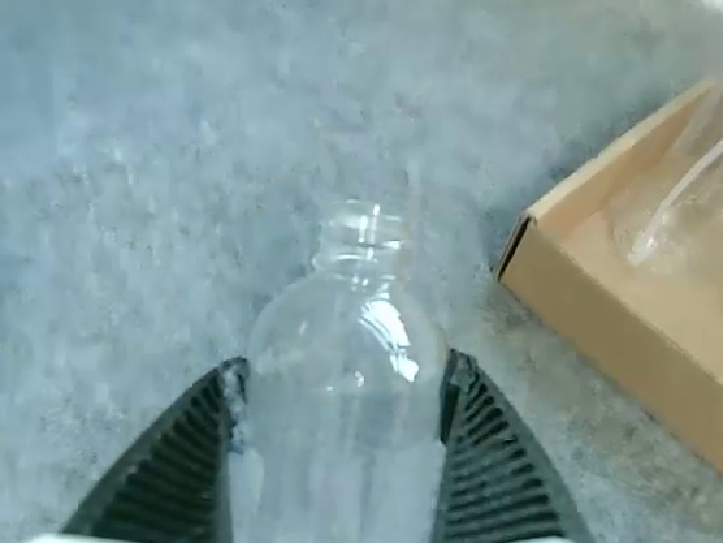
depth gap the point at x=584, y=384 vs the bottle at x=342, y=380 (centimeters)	9.3
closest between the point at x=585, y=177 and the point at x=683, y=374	point at x=683, y=374
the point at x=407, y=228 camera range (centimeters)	25.4
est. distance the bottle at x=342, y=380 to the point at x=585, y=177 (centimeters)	14.6
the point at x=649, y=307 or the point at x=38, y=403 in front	point at x=38, y=403
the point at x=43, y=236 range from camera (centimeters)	23.2
